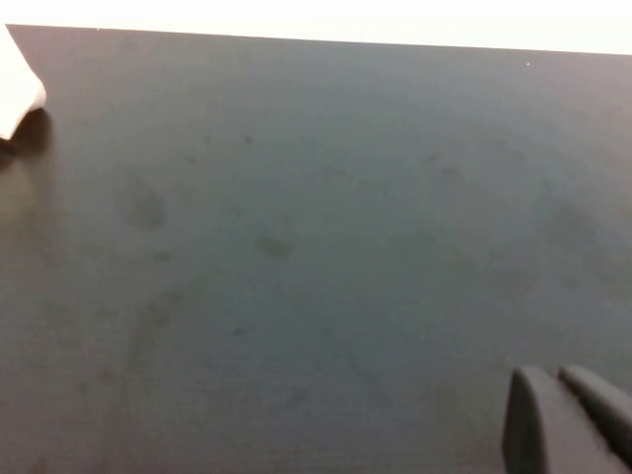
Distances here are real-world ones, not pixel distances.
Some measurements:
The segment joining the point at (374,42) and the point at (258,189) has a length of 264mm.
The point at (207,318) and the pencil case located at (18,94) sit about 222mm from each other.
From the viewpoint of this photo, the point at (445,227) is 379mm away.
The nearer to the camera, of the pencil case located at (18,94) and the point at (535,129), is the pencil case located at (18,94).
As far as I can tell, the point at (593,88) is 550mm from the camera.
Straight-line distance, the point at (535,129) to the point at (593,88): 115mm.
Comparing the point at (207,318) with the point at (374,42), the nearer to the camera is the point at (207,318).
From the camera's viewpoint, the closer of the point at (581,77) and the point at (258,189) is the point at (258,189).
